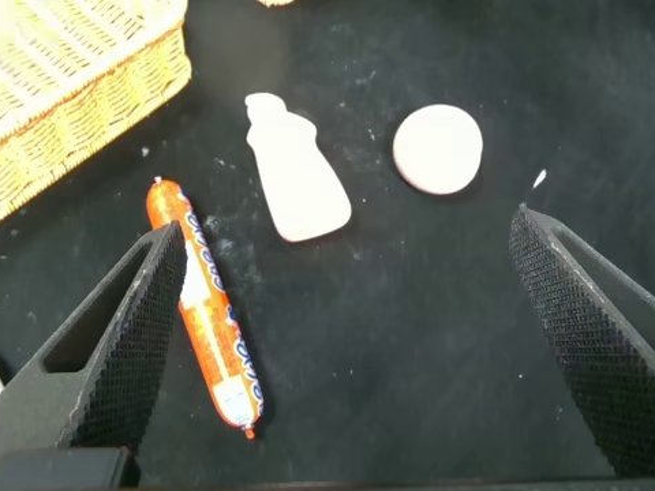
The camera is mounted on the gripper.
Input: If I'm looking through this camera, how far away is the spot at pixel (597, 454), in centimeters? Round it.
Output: 30 centimeters
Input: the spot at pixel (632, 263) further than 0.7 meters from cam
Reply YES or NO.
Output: NO
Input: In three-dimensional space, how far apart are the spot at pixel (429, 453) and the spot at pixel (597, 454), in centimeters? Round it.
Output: 12 centimeters
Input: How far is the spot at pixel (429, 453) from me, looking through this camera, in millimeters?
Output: 279 millimeters
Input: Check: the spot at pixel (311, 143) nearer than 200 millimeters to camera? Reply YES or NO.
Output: NO
